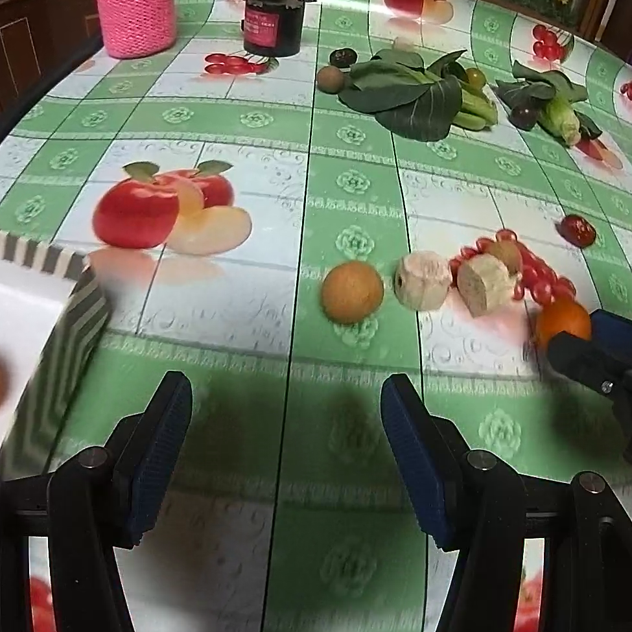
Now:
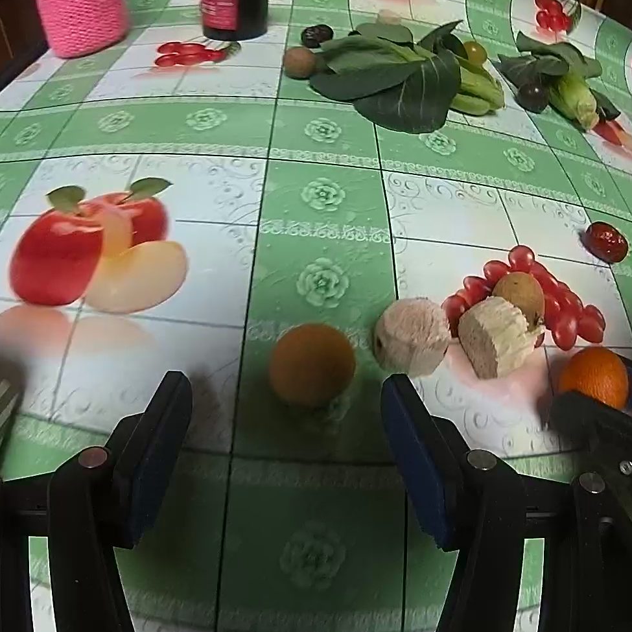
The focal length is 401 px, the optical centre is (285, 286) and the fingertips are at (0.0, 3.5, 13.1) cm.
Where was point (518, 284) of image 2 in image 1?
[502, 248]
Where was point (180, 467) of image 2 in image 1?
[248, 370]
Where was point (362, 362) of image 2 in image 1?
[385, 298]
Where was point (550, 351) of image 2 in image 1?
[529, 305]
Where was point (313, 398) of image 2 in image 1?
[354, 312]
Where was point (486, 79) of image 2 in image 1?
[483, 100]
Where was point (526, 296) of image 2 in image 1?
[508, 255]
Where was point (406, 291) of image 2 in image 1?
[417, 249]
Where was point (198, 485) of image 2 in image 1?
[262, 382]
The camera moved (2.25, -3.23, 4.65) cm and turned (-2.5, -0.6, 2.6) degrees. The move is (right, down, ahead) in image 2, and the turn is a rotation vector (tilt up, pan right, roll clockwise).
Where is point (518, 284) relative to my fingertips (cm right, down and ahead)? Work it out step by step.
Same point in image 1: (502, 248)
Lens distortion: too large to triangulate
Depth by eye ≈ 13.6 cm
Right of the camera ≈ 9.0 cm
Down from the camera ≈ -0.1 cm
From the fingertips = (right, down, depth) - fingertips = (9.0, -0.1, 13.6) - (0.0, 3.5, 13.1) = (9.0, -3.6, 0.5) cm
If I closed now, would that point be between the fingertips? no
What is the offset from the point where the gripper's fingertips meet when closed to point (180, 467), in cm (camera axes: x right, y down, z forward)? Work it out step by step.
Same point in image 1: (248, 370)
Lens distortion: too large to triangulate
Depth by eye ≈ 11.8 cm
Right of the camera ≈ -3.4 cm
Down from the camera ≈ 5.9 cm
From the fingertips = (right, down, depth) - fingertips = (-3.4, 5.9, 11.8) - (0.0, 3.5, 13.1) = (-3.4, 2.4, -1.3) cm
If I closed now, would that point be between the fingertips? no
